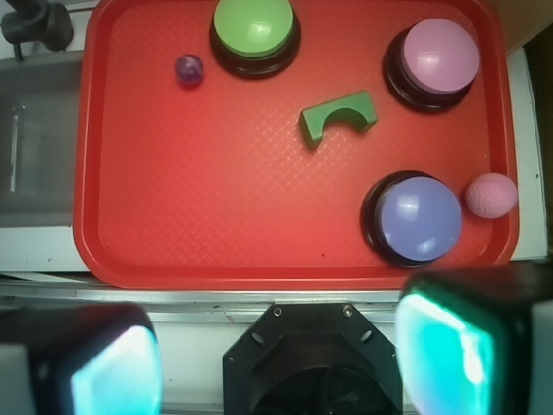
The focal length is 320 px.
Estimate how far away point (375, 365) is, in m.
0.268
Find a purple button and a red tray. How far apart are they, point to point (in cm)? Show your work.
Purple button: at (421, 218), depth: about 26.5 cm
Red tray: at (230, 233), depth: about 30.2 cm
Difference in the image plane: about 16.5 cm
Depth difference = 30.2 - 26.5 = 3.7 cm
Straight-line distance = sqrt(difference in the image plane^2 + depth difference^2) = sqrt(16.5^2 + 3.7^2) = 16.9 cm
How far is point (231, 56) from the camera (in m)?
0.293
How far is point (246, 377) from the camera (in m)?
0.267
